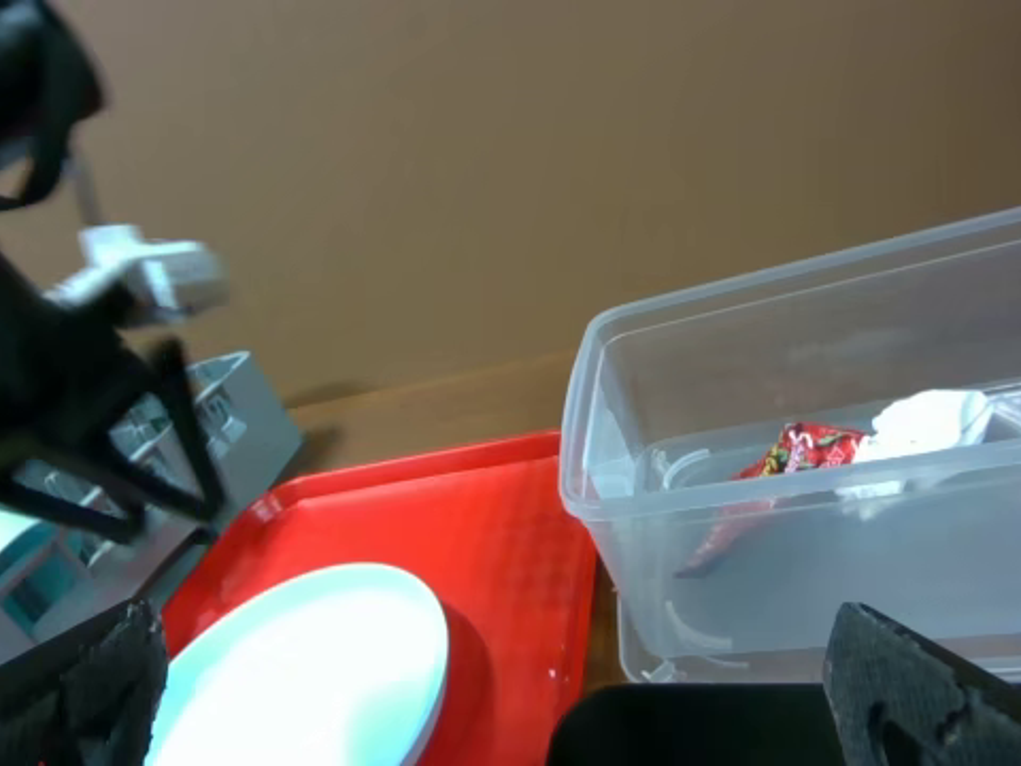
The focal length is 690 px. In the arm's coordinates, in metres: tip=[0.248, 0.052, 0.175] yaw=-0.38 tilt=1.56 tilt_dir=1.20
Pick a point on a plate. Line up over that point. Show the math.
Plate: pixel (305, 684)
Spot straight below the gripper: below the image
Error right in the image ~ -0.171 m
Error up in the image ~ 0.188 m
Image right, in the arm's axes = (cos(yaw), sin(yaw)) = (cos(-0.38), sin(-0.38)) = (0.929, -0.371)
Image up, in the arm's axes = (-sin(yaw), cos(yaw)) = (0.371, 0.929)
Move = error right * image right + error up * image up = -0.171 * (0.929, -0.371) + 0.188 * (0.371, 0.929) = (-0.089, 0.238) m
New position = tip + move = (0.248, 0.052) + (-0.089, 0.238) = (0.159, 0.290) m
Distance to move = sqrt((-0.089)**2 + 0.238**2) = 0.254 m
Lined up already (within 0.02 m)? 0.254 >= 0.02, so no
